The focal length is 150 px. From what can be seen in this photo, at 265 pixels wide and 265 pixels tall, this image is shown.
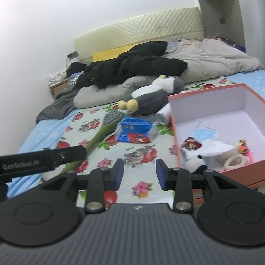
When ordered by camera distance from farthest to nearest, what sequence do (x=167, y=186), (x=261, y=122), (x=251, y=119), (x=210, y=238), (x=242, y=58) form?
(x=242, y=58), (x=251, y=119), (x=261, y=122), (x=167, y=186), (x=210, y=238)

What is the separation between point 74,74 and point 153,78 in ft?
4.680

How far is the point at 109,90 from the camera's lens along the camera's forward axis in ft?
2.973

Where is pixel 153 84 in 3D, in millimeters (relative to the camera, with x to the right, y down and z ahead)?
(100, -229, 689)

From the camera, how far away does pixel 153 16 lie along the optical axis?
61.51 inches

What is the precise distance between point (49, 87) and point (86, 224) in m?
2.238

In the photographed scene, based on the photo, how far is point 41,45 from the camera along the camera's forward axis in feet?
5.054

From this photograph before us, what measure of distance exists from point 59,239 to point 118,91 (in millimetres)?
869

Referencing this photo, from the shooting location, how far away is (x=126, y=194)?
0.398m

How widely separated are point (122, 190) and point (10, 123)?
58.35 inches

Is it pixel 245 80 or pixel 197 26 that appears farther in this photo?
pixel 197 26

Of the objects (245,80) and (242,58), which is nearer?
(245,80)

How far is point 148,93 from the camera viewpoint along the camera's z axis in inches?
23.69

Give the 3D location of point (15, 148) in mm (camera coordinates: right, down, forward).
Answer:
(-1221, 182, 1233)

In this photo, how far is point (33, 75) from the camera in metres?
1.516

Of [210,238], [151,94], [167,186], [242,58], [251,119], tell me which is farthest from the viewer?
[242,58]

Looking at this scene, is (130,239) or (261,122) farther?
(261,122)

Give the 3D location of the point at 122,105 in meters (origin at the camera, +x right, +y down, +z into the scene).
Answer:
(-0.046, -0.124, 0.670)

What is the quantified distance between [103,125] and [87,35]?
5.896 ft

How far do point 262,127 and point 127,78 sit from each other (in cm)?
75.7

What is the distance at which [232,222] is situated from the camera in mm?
40

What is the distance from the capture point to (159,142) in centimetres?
52.0

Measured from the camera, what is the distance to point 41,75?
5.429 feet
